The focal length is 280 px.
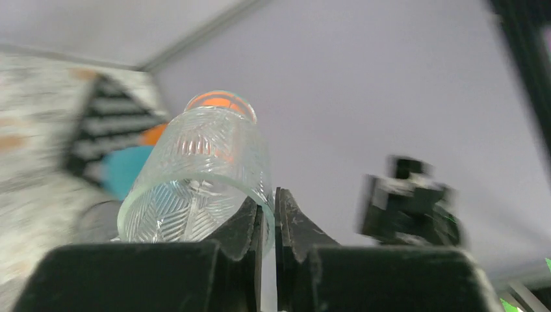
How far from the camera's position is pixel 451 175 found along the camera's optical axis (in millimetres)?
774

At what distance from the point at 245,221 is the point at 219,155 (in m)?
0.039

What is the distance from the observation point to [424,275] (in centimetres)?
3.1

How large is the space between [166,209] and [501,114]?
86.7 cm

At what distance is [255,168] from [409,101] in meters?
0.753

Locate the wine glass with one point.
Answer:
[195,175]

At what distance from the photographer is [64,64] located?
638mm

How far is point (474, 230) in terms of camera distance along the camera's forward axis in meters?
0.792

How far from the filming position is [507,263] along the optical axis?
2.583 feet

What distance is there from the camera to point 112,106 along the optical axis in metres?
0.694

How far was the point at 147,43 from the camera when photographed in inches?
31.44

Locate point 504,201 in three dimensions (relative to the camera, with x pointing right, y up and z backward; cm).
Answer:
(62.3, -11.7, -75.5)

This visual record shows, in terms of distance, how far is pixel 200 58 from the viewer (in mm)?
883

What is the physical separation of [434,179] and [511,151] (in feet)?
0.645

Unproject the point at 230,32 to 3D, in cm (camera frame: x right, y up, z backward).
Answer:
(-13.9, 38.5, -84.4)

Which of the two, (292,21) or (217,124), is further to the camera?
(292,21)

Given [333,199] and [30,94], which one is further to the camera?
[333,199]

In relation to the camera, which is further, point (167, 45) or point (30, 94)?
point (167, 45)
